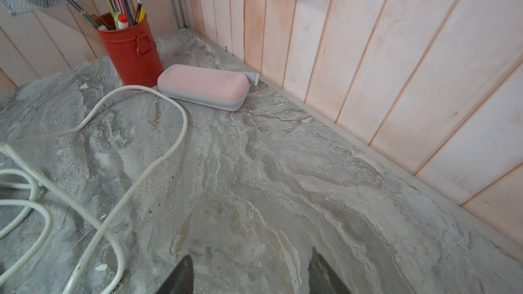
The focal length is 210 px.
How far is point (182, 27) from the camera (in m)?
0.663
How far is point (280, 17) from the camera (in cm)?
40.2
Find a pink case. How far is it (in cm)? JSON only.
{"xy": [218, 88], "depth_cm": 38.1}
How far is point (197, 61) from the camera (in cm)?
51.5
